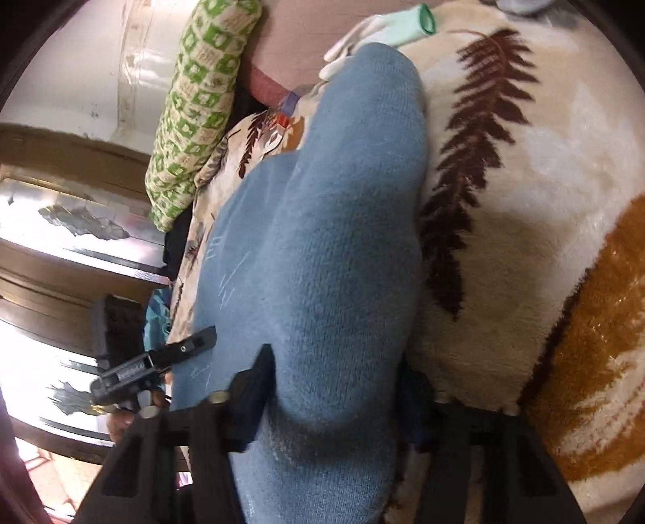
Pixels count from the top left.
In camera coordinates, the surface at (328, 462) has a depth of 0.076 meters.
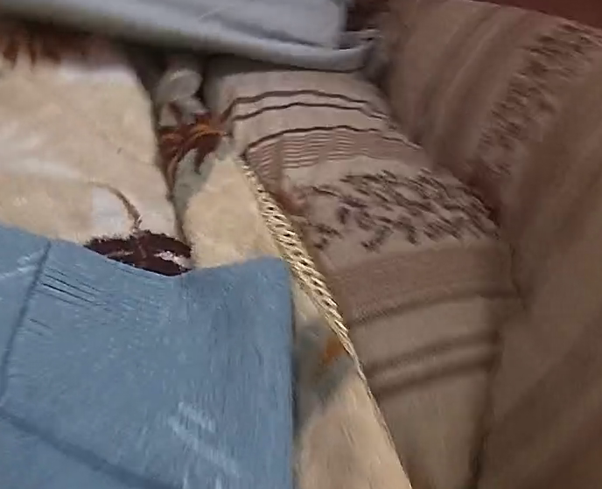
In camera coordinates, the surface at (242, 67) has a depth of 0.360 meters.
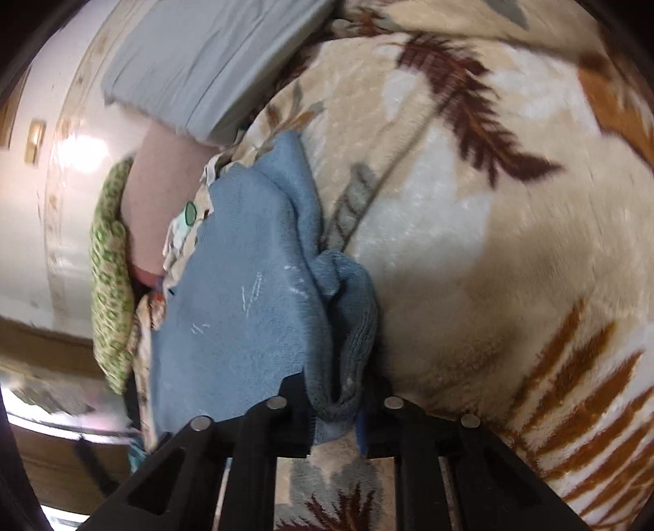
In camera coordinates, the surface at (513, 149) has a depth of 0.081 meters.
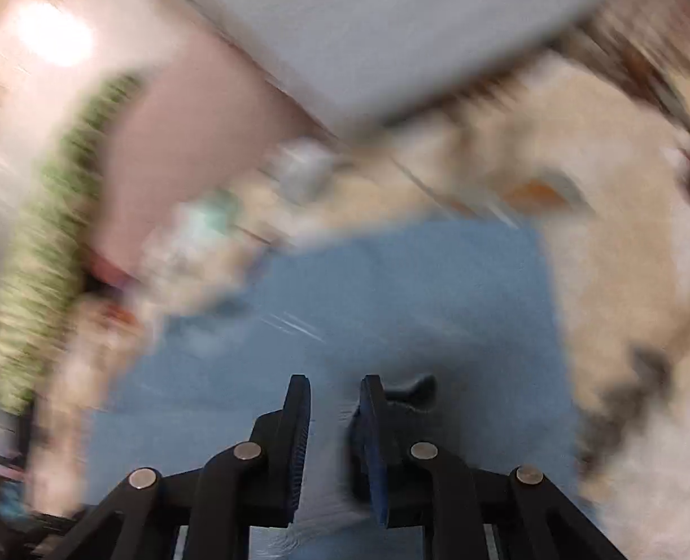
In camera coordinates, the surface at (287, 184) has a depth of 0.297 meters.
